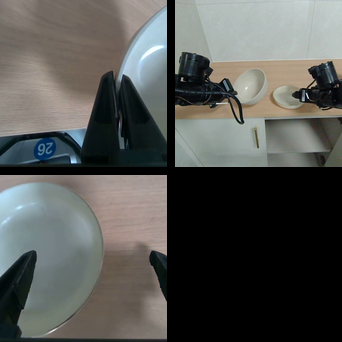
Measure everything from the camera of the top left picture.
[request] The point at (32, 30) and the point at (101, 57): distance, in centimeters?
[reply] 7.6 centimeters
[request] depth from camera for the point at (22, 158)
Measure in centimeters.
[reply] 66.9 centimeters
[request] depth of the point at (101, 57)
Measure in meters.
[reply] 0.173 meters
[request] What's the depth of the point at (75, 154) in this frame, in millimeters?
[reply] 686 millimeters
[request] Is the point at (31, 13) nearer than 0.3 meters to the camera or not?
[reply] yes
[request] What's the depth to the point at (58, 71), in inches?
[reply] 5.6 inches
